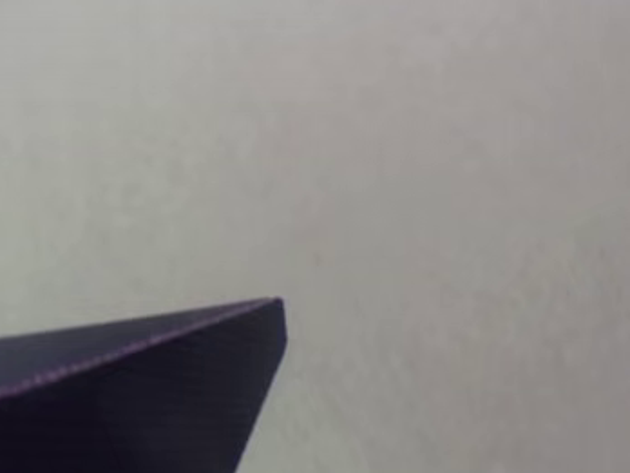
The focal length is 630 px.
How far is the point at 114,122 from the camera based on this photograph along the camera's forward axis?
237 mm

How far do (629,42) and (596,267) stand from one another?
111mm

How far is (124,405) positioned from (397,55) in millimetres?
207

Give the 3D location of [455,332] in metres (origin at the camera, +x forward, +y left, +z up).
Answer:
(0.226, -0.051, -0.036)

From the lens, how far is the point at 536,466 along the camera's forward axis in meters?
0.216

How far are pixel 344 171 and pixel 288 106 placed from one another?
34 mm

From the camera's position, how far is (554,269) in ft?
0.757

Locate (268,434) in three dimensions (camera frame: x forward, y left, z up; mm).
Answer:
(216, 19, -70)

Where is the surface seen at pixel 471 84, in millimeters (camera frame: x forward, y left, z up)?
(245, -64, 62)

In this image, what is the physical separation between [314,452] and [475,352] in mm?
70

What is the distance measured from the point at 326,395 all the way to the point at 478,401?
0.182 ft

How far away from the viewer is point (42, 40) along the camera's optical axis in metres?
0.242

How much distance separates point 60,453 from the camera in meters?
0.059

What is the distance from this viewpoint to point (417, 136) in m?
0.240

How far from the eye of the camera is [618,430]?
0.219 meters

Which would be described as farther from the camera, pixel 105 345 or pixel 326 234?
pixel 326 234

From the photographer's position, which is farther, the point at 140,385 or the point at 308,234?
the point at 308,234

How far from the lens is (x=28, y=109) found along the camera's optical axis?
236 mm

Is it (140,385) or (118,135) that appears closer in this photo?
(140,385)

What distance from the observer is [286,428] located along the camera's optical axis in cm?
21.7

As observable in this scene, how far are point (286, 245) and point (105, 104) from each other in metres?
0.092
